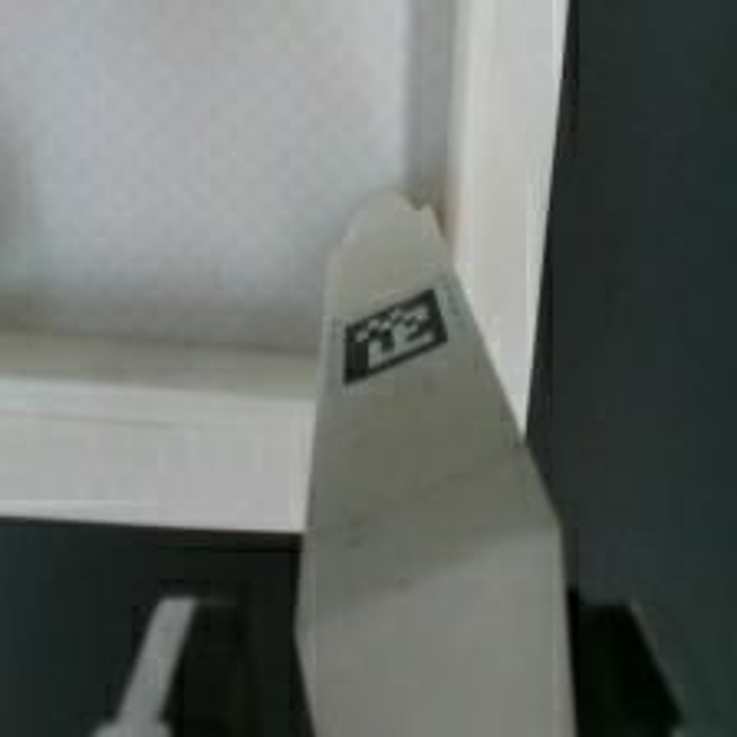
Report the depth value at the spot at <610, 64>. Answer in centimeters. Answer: approximately 17.9 cm
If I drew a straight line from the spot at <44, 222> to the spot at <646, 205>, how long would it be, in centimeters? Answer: approximately 21.2 cm
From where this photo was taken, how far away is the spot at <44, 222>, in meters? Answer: approximately 0.178 m
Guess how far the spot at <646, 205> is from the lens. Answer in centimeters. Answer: approximately 18.9 cm
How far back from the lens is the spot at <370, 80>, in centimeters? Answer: approximately 17.5 cm
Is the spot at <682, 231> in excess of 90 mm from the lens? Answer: yes
